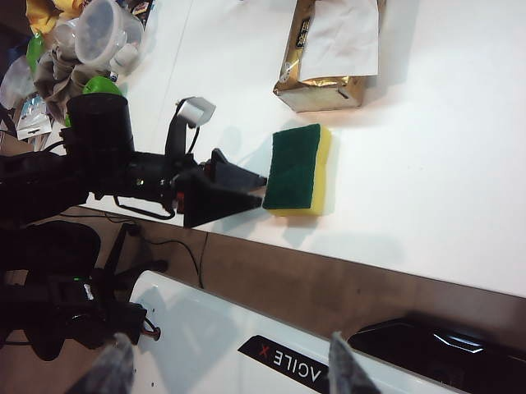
- position of the tissue pack wrt camera, x right, y down, z forward, units inches?
= (2.4, -4.6, 16.8)
- In the camera frame (x right, y down, z forward), what are the coordinates of the sponge if the origin is placed at the point where the gripper's fingertips meet? Use inches.
= (1.6, -1.6, 13.0)
